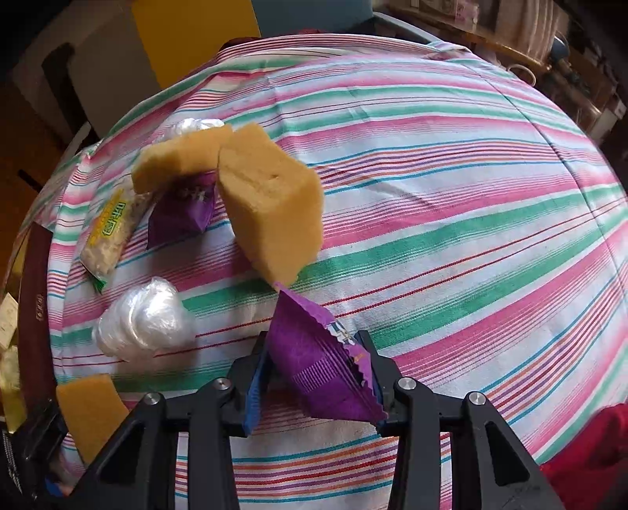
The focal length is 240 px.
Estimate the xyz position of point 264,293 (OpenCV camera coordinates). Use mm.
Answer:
(-27, 11, 135)

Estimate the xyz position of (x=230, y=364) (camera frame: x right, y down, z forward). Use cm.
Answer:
(-4.5, 5.0, 12.2)

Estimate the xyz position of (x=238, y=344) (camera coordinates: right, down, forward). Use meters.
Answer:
(-0.041, 0.039, 0.126)

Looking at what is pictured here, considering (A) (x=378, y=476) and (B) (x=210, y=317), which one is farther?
(B) (x=210, y=317)

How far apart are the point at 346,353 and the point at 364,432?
65 mm

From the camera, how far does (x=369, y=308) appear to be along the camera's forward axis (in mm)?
125

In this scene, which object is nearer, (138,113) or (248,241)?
(248,241)

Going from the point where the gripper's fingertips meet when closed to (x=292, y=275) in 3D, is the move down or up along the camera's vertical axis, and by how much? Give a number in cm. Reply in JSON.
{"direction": "up", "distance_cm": 3.6}

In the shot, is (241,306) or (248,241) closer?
(248,241)

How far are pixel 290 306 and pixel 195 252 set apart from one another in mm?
102

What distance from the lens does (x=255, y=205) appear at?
8.3 centimetres

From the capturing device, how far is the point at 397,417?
0.209ft

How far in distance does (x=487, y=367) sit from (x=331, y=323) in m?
0.101

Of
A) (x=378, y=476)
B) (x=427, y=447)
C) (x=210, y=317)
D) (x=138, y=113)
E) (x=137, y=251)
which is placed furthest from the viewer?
(x=138, y=113)

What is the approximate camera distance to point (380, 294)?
0.127 m

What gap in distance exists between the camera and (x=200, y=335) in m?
0.130

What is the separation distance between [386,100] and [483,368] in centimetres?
24.3

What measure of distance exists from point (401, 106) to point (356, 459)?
0.280m

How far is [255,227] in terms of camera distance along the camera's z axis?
0.290 feet

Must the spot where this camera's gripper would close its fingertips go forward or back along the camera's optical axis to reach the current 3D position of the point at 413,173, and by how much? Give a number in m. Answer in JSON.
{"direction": "forward", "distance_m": 0.024}

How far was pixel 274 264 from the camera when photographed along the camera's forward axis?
0.110 m

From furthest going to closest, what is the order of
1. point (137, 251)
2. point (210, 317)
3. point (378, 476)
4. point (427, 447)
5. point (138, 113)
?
1. point (138, 113)
2. point (137, 251)
3. point (210, 317)
4. point (378, 476)
5. point (427, 447)

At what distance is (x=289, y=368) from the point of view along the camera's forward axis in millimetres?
79

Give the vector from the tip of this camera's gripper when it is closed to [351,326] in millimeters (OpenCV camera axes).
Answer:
(19, -9, -6)

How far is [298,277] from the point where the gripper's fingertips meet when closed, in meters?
0.036

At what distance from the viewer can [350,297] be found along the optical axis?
12.8cm

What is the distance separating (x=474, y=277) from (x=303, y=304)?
108 mm
